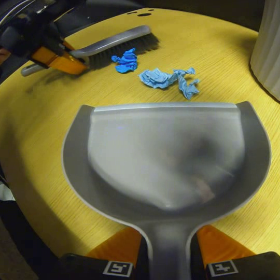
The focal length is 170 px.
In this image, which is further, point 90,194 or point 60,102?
point 60,102

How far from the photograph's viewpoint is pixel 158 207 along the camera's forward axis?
14.7cm

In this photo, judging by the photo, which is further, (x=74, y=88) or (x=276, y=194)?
(x=74, y=88)

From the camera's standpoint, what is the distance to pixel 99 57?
28.1 centimetres

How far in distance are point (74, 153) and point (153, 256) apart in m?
0.127

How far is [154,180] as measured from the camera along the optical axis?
0.161 meters

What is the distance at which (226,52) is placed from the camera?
24.7 centimetres

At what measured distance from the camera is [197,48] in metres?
0.267

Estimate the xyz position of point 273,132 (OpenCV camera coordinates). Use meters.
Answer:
(0.167, -0.014, 0.161)

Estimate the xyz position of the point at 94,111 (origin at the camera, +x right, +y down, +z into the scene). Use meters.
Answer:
(-0.057, -0.040, 0.197)

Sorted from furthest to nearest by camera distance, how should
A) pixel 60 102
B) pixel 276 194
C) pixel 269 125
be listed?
pixel 60 102 → pixel 269 125 → pixel 276 194

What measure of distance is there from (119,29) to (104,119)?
15.40 inches

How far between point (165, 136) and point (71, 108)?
17.5 centimetres

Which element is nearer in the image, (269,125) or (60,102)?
(269,125)

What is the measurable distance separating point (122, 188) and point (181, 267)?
105 mm

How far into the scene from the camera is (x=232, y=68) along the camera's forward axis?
223 mm

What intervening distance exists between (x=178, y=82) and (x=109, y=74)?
129 mm

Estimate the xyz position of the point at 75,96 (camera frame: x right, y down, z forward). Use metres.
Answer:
(-0.118, -0.089, 0.274)

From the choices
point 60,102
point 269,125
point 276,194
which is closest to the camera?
point 276,194

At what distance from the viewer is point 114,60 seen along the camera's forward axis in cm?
26.9

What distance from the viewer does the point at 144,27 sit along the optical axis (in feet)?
0.781

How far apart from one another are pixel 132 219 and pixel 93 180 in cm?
6.0

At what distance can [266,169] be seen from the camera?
10.6 centimetres
